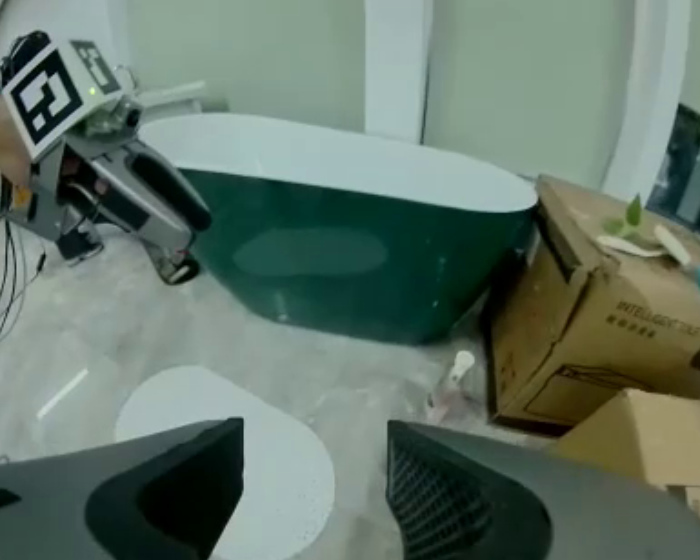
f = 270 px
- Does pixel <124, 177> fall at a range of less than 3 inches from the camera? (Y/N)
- N
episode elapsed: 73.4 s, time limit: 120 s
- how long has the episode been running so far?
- 73.4 s
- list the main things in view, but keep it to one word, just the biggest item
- Bathtub
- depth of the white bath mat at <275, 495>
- I'd say 19.9 inches.
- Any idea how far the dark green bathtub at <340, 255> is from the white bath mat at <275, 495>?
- My estimate is 22.6 inches.
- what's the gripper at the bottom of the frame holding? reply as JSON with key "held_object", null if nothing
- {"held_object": null}
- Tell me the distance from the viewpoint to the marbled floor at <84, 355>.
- Roughly 28.6 inches from the viewpoint.
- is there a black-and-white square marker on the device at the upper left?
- Yes, the device at the upper left has a black-and-white square marker on it.
